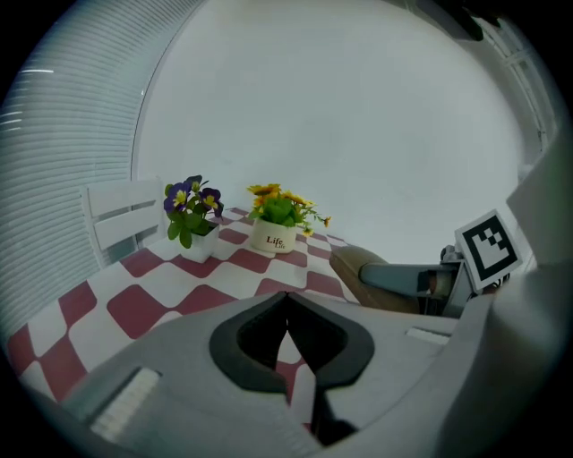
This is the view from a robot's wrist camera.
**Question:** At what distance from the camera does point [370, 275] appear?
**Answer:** Somewhere near 13.4 cm.

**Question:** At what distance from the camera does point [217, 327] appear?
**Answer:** Somewhere near 5.5 cm.

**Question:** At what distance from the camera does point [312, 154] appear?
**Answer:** Somewhere near 51.6 cm.

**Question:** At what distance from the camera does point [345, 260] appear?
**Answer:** Somewhere near 19.0 cm.

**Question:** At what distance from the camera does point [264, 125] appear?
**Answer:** Somewhere near 49.7 cm.

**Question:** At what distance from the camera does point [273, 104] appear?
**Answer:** Somewhere near 46.4 cm.

